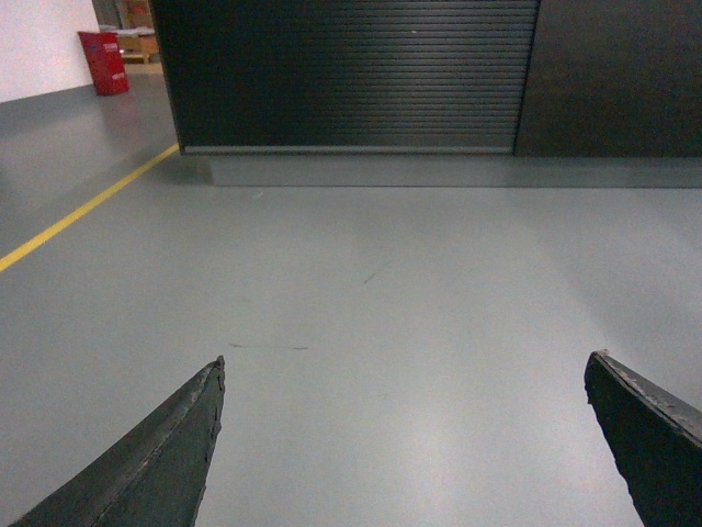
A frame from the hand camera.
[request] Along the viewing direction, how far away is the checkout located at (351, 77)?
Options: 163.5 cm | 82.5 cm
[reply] 163.5 cm
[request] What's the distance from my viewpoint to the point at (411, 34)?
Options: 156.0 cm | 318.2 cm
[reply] 156.0 cm
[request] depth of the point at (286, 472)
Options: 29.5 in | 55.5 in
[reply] 29.5 in
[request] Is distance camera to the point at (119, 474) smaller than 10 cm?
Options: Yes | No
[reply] Yes
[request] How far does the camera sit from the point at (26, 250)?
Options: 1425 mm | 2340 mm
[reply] 1425 mm
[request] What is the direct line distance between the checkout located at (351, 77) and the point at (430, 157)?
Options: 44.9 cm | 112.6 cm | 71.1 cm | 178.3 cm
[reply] 44.9 cm
